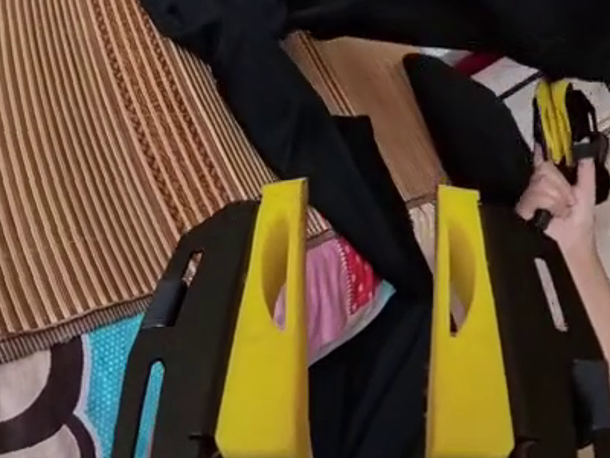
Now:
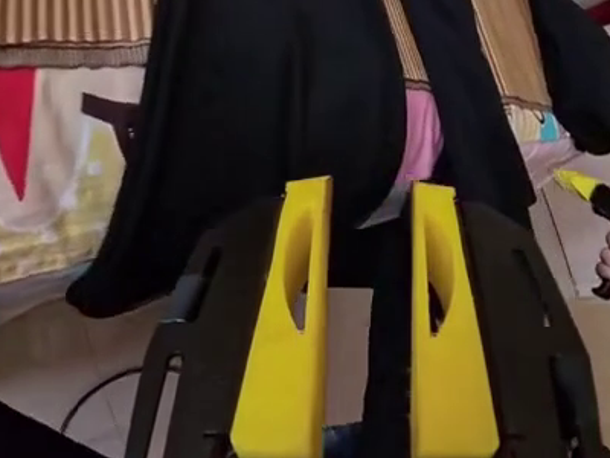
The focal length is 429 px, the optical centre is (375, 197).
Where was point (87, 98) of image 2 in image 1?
out of view
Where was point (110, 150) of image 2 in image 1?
out of view
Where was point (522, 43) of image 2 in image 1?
[408, 131]
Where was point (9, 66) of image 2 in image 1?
out of view
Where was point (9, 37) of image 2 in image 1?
out of view
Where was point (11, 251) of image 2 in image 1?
out of view
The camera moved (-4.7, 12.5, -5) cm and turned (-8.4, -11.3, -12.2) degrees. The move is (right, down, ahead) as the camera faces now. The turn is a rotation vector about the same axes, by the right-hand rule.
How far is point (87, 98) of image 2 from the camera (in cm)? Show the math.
In image 1: out of view, so can't triangulate
Depth ~ 25.0 cm
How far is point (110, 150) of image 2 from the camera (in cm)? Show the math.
In image 1: out of view, so can't triangulate
Depth ~ 26.3 cm
